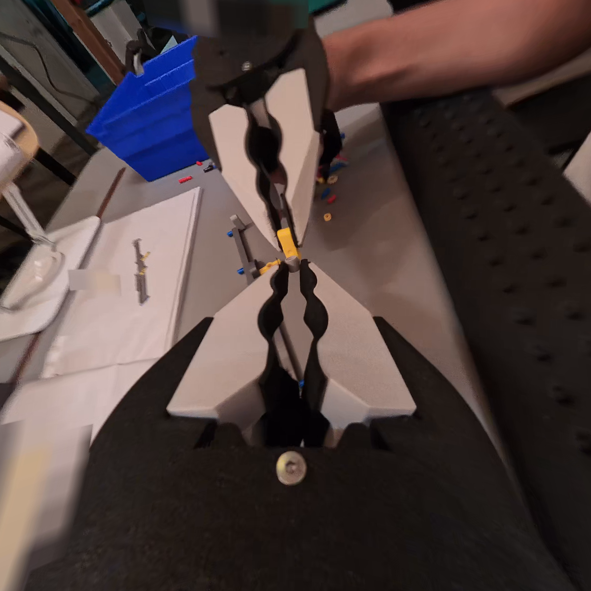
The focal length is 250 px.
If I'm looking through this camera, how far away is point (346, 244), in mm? 241
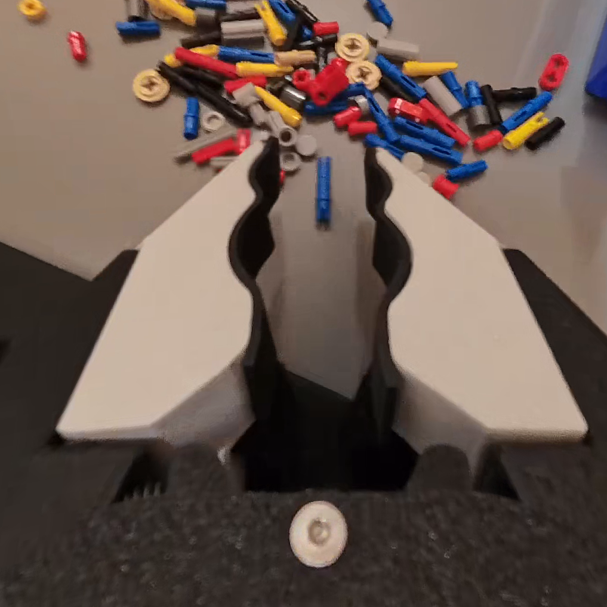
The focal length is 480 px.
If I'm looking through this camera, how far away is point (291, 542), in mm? 56
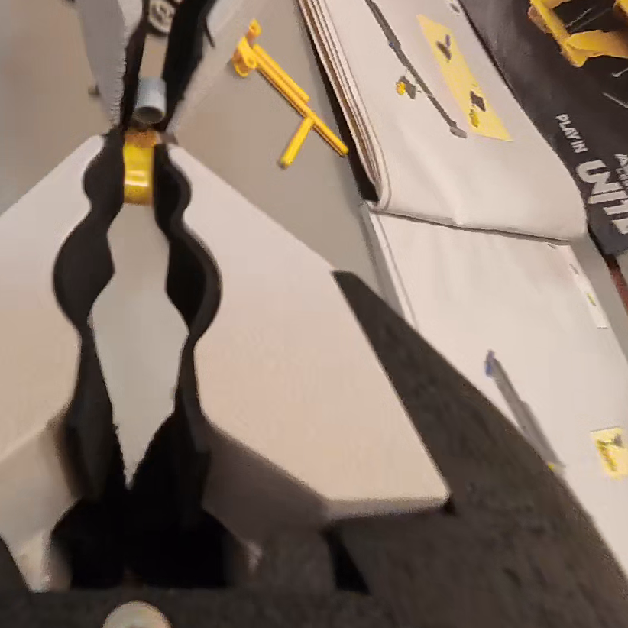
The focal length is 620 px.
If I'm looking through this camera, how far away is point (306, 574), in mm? 63
